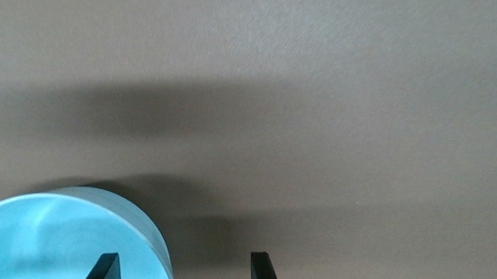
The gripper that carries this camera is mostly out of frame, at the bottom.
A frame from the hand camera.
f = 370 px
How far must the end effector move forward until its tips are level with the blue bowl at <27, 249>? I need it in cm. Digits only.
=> 5.3
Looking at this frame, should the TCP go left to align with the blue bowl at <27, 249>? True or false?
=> True.
